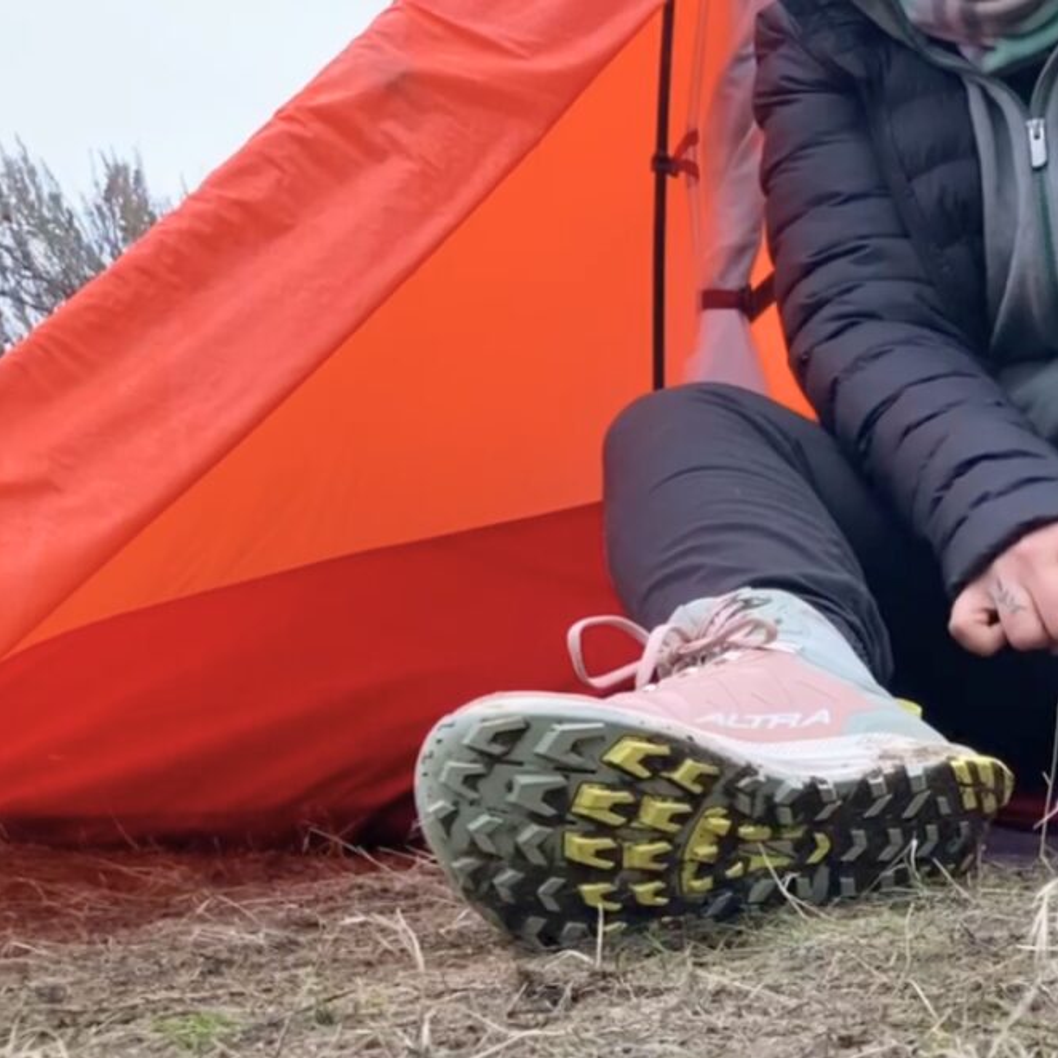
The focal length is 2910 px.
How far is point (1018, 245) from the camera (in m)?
1.672
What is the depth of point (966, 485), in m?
1.501
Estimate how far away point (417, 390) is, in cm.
209.1
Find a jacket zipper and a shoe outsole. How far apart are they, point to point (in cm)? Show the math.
Jacket zipper: pixel (1042, 179), depth ≈ 167.1 cm
Shoe outsole: pixel (673, 823), depth ≈ 127.3 cm
Difference in the image plane ≈ 38.7 cm
Depth difference = 167.1 - 127.3 = 39.8 cm
Total distance = √(difference in the image plane² + depth difference²) = √(38.7² + 39.8²) = 55.5 cm
